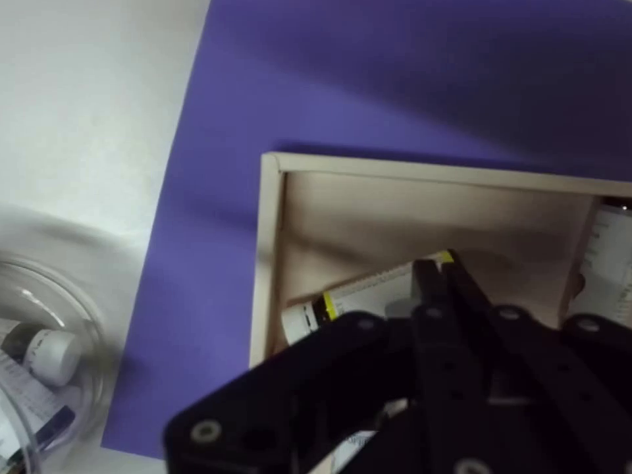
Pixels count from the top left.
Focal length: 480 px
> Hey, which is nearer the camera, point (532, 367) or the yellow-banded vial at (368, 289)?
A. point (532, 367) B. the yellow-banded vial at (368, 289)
A
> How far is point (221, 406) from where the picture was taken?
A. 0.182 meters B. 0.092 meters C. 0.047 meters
B
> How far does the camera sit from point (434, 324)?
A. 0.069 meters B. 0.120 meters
B
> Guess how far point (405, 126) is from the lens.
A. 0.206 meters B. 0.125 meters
A
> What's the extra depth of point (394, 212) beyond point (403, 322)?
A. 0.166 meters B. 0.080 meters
B
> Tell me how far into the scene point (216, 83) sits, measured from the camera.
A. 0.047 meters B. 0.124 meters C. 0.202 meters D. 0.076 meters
C
